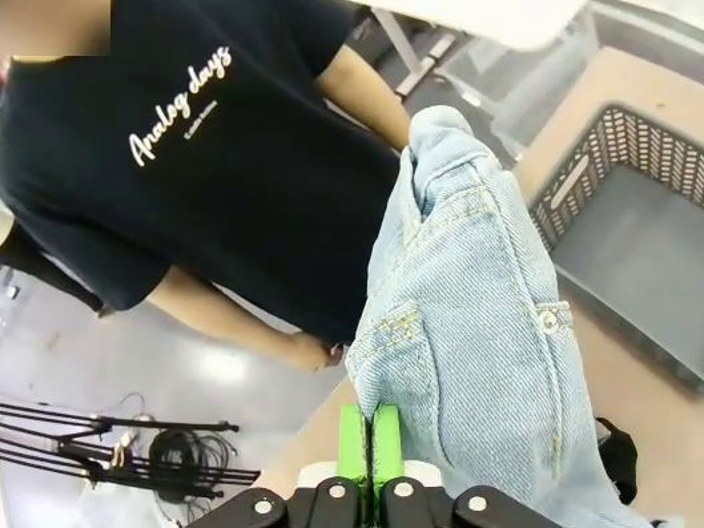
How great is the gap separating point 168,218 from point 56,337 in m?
3.14

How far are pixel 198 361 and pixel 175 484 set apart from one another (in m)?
0.64

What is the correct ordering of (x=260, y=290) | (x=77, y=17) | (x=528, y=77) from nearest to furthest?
(x=77, y=17)
(x=260, y=290)
(x=528, y=77)

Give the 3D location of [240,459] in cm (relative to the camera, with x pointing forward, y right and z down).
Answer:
(181.5, -45.4, 79.3)

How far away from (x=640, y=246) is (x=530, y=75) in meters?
1.39

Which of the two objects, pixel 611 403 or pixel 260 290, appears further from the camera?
pixel 260 290

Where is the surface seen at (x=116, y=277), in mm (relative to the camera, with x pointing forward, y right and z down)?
(539, -286, 15)

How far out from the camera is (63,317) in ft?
9.88

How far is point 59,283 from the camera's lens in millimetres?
2450

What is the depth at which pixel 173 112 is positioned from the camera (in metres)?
0.48

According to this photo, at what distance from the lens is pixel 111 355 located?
8.303ft

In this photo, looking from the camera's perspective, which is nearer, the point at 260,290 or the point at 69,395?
the point at 260,290

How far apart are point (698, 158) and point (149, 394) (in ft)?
7.93

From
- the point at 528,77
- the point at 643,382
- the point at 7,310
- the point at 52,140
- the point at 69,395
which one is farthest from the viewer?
the point at 7,310

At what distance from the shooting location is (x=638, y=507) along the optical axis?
1.420ft

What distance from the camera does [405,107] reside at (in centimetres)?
204.0

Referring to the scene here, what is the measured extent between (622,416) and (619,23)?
5.969 ft

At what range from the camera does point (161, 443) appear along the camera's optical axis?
6.816ft

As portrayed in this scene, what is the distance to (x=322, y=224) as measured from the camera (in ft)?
2.14

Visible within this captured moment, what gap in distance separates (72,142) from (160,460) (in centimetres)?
202.2

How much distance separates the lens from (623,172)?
58.0 cm

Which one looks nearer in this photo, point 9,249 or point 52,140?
point 52,140

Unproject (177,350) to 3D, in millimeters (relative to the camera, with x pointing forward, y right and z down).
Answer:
(2240, -856, 422)
